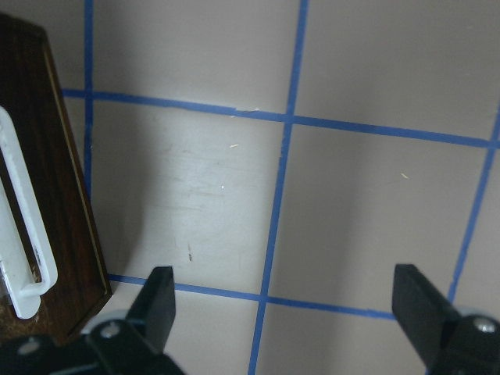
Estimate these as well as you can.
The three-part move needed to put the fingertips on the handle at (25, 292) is 8 inches to the left, 3 inches down and 5 inches forward.
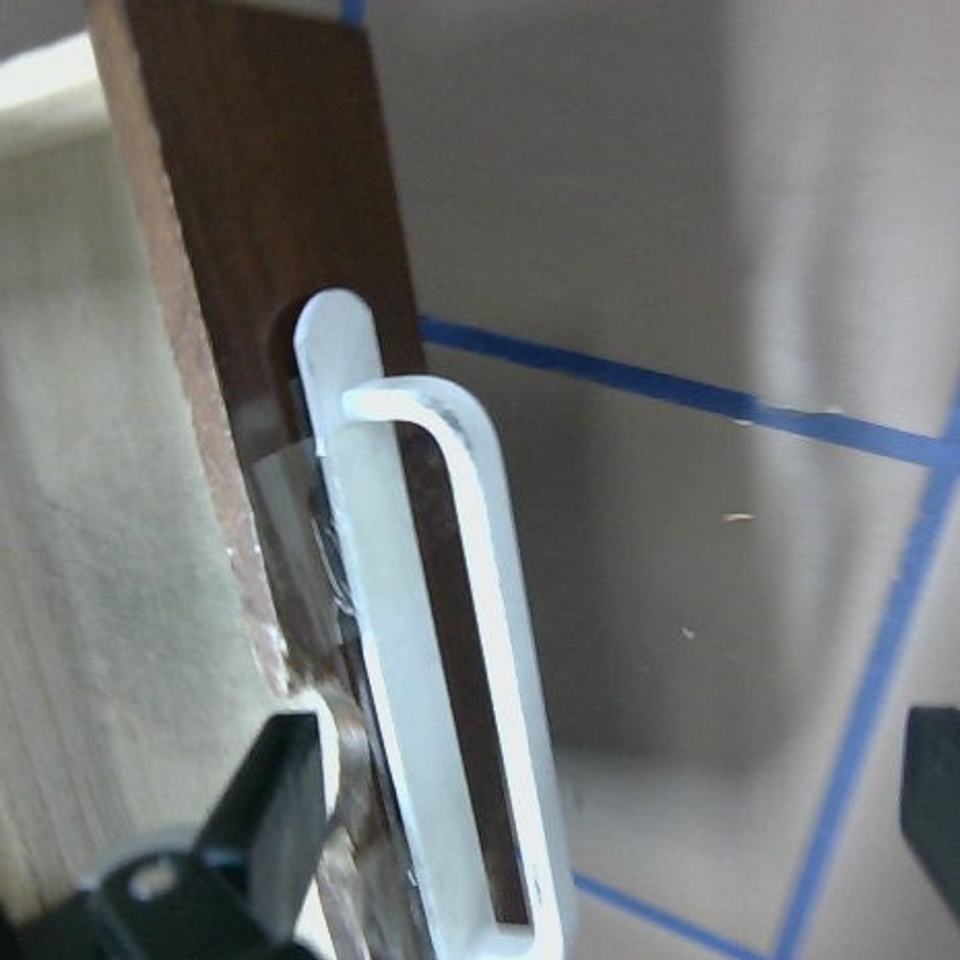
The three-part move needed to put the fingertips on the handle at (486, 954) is 1 inch to the left, 4 inches down and 3 inches forward.
